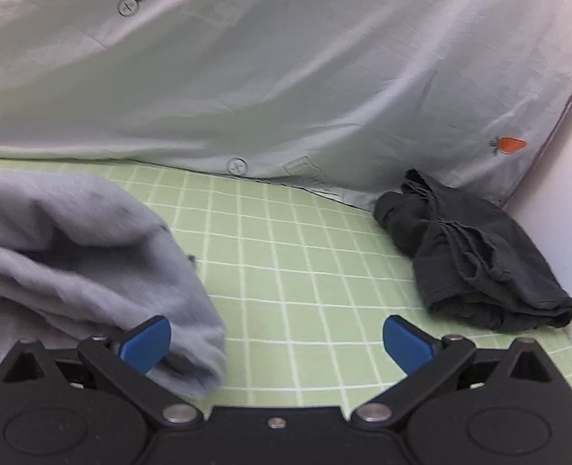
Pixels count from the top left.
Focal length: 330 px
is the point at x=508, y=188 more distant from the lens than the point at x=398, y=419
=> Yes
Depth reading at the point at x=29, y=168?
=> It's roughly 37.2 centimetres from the lens.
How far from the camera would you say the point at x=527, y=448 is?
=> About 3.7 centimetres from the camera.
